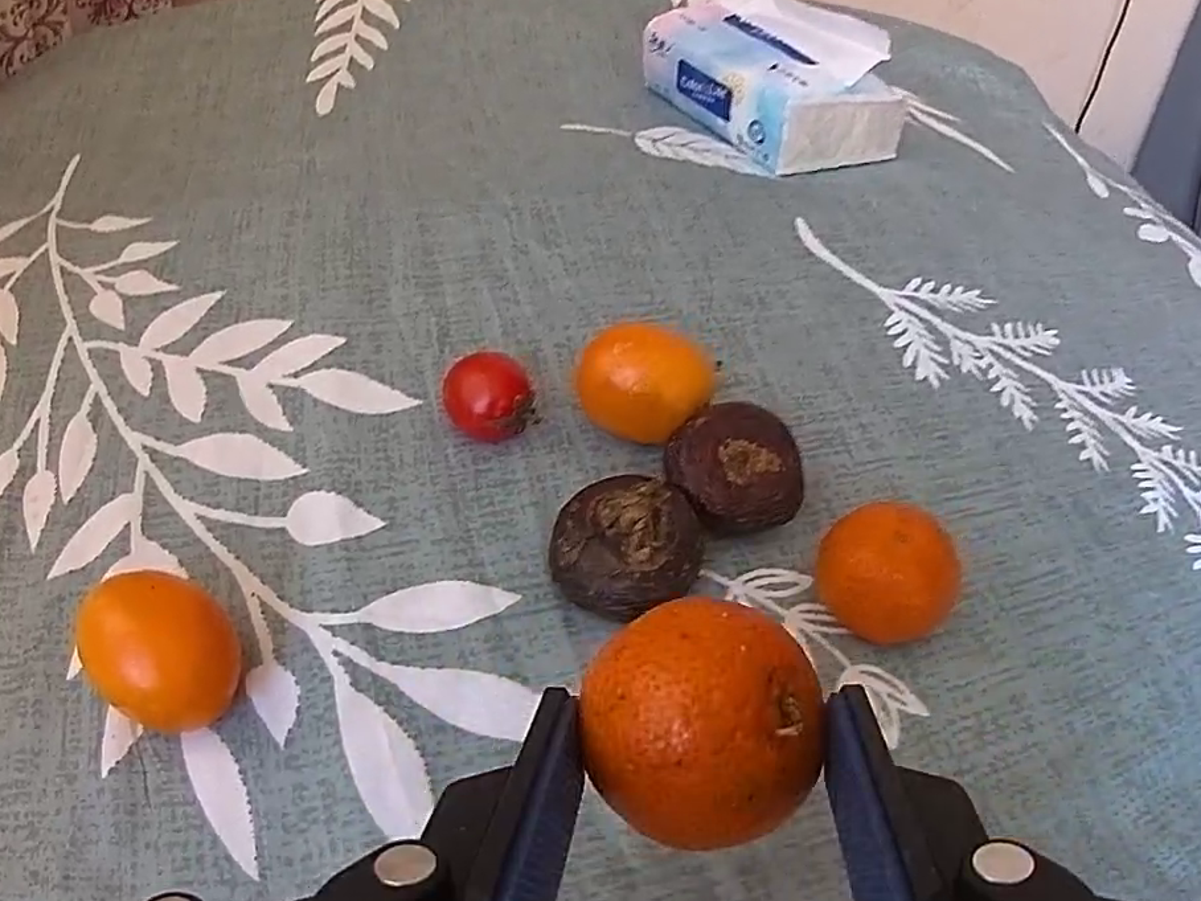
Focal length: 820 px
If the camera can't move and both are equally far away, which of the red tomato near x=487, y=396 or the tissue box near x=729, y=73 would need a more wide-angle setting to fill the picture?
the tissue box
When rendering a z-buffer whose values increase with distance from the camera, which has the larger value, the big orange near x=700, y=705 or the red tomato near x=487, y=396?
the red tomato
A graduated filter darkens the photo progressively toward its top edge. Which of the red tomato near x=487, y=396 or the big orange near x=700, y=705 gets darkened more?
the red tomato
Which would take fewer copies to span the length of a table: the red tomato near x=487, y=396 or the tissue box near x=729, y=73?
the tissue box
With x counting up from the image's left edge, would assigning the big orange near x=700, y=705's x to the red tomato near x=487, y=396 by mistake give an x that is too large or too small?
too large
